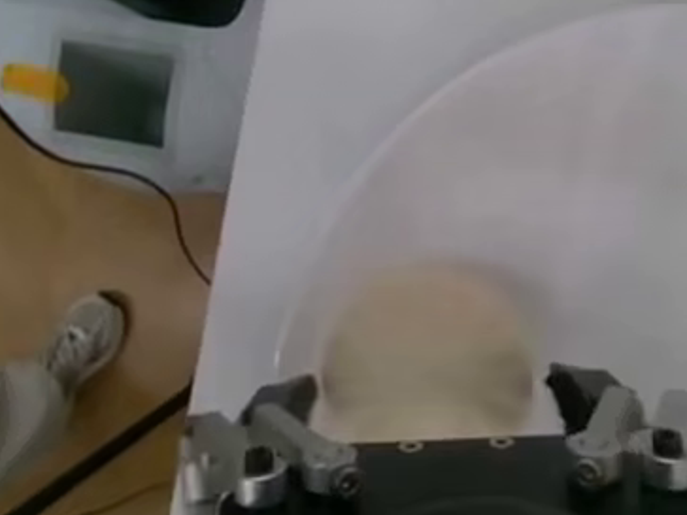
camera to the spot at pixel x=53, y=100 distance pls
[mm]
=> ~857 millimetres.
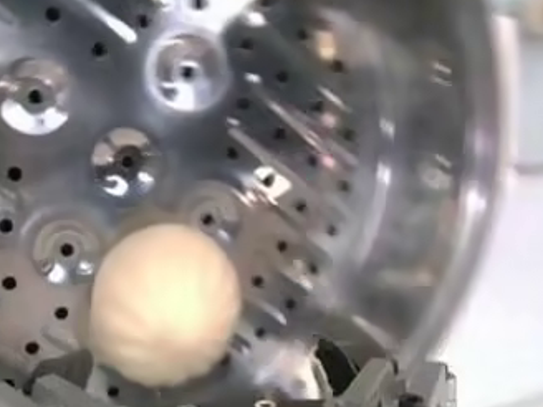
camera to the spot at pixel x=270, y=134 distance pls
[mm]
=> ~280 millimetres.
